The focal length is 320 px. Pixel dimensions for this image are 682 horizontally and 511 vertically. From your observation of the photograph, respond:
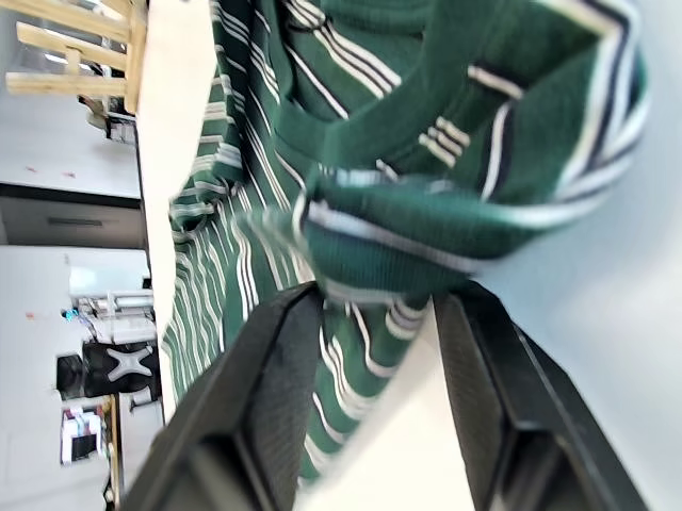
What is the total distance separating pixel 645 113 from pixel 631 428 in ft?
0.227

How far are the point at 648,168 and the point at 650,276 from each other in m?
0.023

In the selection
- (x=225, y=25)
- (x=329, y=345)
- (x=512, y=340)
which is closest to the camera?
(x=512, y=340)

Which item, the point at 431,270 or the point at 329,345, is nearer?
the point at 431,270

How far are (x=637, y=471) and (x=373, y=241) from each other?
0.079m

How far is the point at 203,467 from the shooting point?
0.050 meters

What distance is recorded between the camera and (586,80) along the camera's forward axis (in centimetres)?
6.6

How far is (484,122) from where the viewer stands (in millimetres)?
78

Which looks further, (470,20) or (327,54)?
(327,54)

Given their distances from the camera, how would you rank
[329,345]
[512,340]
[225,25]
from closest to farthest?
1. [512,340]
2. [329,345]
3. [225,25]

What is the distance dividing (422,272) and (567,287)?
36 mm

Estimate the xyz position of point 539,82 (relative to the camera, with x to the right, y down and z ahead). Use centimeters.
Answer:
(4.1, -4.1, 7.0)

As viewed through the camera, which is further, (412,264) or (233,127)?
(233,127)

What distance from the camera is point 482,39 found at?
0.245ft

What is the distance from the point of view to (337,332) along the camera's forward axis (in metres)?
0.116

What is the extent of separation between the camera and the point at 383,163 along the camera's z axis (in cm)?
9.9

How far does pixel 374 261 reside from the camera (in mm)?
79

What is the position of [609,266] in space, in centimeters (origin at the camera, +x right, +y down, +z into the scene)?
(6.0, -0.1, 7.4)

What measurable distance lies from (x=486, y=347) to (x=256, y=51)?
212mm

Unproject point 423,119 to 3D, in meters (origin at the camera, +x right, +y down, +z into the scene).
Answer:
(0.020, -0.043, 0.090)

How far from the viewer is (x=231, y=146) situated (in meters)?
0.202

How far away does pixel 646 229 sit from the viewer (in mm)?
70

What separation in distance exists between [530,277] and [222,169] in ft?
0.633
